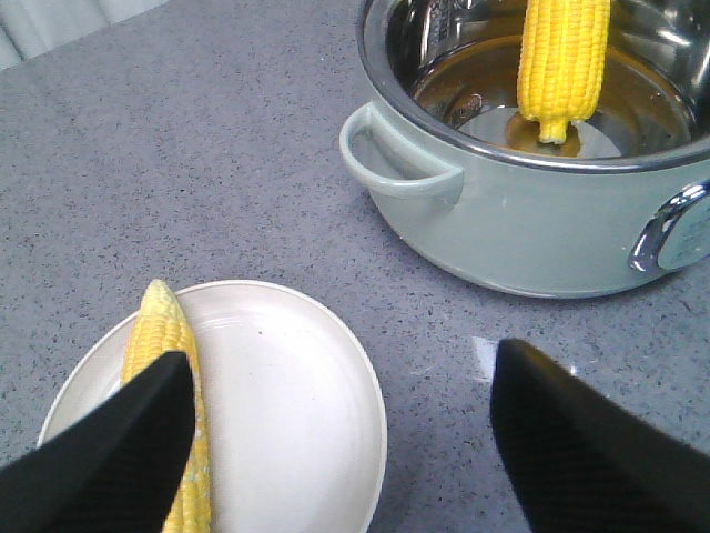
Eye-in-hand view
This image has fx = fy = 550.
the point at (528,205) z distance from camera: 27.4 centimetres.
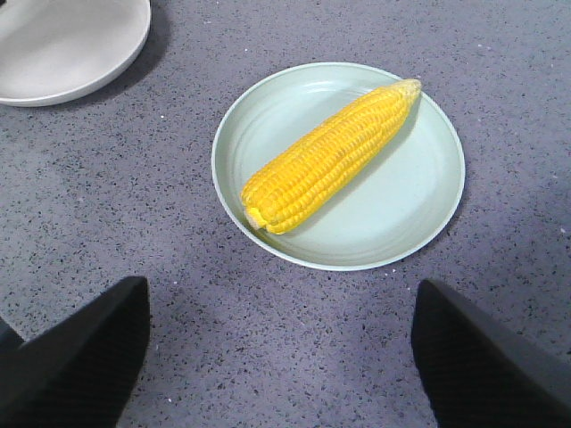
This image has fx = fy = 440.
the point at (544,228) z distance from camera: 31.2 centimetres.
